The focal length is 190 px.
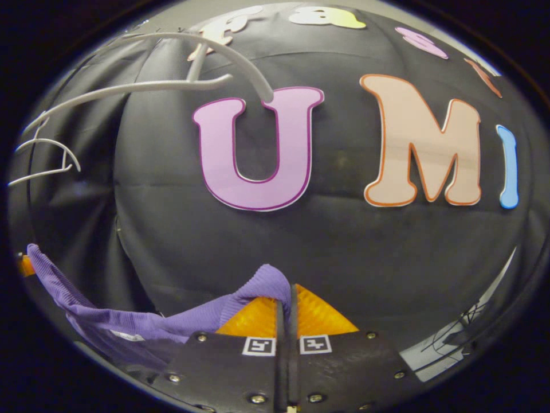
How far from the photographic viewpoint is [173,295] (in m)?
0.472

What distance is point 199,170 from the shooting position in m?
0.380

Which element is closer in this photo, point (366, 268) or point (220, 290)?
point (366, 268)

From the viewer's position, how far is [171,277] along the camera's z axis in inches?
17.92

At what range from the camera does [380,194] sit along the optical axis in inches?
11.35

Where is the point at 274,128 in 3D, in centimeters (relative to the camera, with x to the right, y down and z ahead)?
(-0.3, -17.1, 32.8)

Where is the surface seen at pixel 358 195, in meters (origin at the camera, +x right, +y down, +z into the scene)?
(0.149, -0.022, 0.306)

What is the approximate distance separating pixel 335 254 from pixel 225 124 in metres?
0.382

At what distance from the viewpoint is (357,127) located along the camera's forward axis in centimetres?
27.9

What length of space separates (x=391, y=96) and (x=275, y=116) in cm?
23.0

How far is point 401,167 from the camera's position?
0.864 feet

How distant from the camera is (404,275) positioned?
307 millimetres

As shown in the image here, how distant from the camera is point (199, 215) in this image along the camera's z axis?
0.400 metres

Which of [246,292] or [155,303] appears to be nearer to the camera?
[246,292]

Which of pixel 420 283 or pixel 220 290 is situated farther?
pixel 220 290

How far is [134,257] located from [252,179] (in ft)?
1.616

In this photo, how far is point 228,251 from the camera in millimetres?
397

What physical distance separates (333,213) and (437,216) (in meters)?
0.232

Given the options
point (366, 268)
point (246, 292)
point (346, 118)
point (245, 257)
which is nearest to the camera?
point (246, 292)

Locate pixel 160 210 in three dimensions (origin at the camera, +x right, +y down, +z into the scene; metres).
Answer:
(-0.300, 0.011, 0.414)

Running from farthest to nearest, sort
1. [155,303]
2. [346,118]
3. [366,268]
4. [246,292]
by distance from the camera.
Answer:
[155,303] → [366,268] → [346,118] → [246,292]

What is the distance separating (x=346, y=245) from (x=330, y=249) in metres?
0.033

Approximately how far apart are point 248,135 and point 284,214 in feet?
0.640
